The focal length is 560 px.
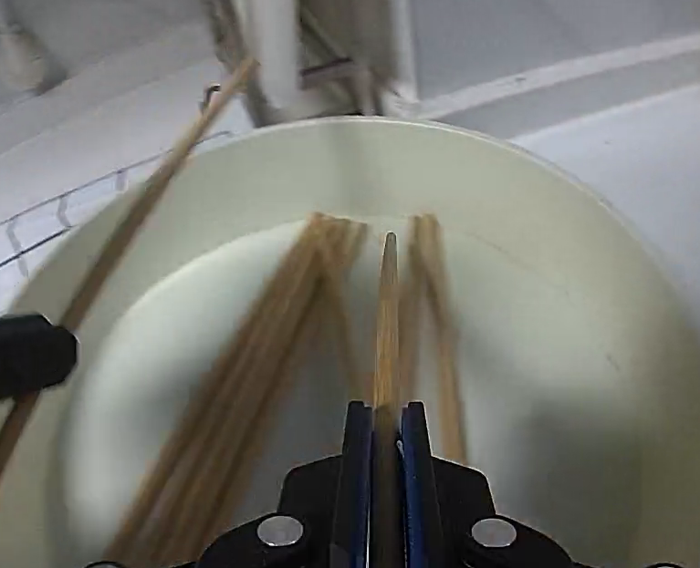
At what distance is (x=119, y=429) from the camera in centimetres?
24.3

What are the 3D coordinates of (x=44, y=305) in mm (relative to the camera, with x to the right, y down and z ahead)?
(-147, 10, 241)

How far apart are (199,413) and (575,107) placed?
314mm

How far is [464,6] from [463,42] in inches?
0.94

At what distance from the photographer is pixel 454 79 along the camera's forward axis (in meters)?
0.331

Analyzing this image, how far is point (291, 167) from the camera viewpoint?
28.2cm

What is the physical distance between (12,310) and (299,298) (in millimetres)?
139

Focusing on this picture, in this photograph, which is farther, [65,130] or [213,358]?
[65,130]

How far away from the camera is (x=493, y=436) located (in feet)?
0.700

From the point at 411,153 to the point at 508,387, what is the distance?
0.119 m

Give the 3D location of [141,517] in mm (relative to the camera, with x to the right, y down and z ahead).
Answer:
(-89, 97, 211)

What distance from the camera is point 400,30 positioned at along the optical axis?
1.004 feet

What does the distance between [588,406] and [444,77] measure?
0.217 m

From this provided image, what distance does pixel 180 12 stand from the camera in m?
0.482

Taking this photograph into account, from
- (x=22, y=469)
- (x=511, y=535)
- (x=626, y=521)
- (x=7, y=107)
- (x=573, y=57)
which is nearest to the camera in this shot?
(x=511, y=535)

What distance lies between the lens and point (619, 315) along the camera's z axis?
0.211 meters

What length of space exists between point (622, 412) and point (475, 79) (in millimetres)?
227

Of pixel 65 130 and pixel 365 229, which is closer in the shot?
pixel 365 229

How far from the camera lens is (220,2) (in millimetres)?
284

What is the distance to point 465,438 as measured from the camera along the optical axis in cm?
21.5

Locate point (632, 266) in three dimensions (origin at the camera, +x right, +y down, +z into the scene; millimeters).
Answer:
(108, -7, 196)

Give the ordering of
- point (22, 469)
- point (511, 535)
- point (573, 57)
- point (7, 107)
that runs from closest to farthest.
1. point (511, 535)
2. point (22, 469)
3. point (573, 57)
4. point (7, 107)
